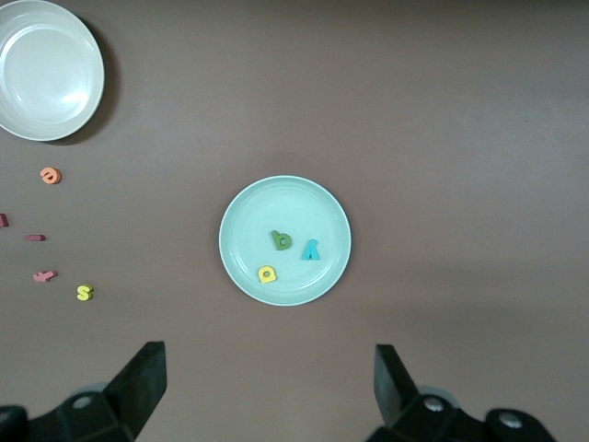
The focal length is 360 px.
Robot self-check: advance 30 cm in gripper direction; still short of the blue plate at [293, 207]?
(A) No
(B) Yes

B

